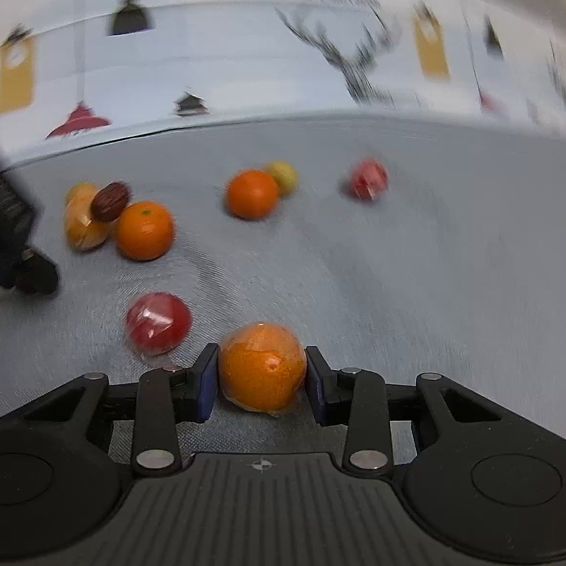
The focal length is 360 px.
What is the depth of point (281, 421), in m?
0.14
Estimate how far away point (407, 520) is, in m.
0.04
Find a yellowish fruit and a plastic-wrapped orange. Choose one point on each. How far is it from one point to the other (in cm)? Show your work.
Yellowish fruit: pixel (283, 173), depth ≈ 26.1 cm
Plastic-wrapped orange: pixel (261, 361), depth ≈ 11.8 cm
Gap in the image plane ≈ 10.3 cm
Depth gap = 26.1 - 11.8 = 14.3 cm
Total distance = √(gap in the image plane² + depth gap²) = √(10.3² + 14.3²) = 17.6 cm
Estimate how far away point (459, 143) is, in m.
0.36
